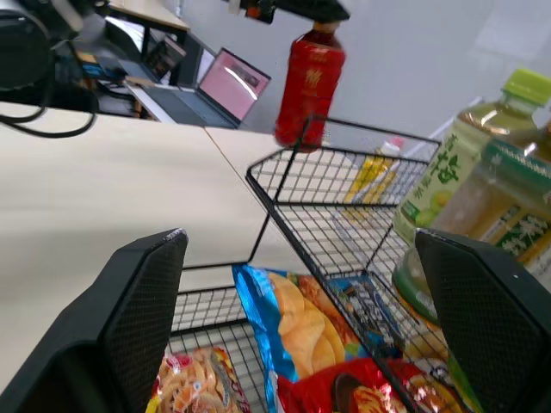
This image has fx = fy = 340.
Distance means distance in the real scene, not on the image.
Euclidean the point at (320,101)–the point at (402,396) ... 28 cm
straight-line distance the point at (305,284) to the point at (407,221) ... 10 cm
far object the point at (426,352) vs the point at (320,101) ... the point at (320,101)
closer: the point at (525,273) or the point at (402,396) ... the point at (525,273)
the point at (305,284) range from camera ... 30 cm
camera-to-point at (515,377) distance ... 6 cm
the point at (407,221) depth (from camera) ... 29 cm
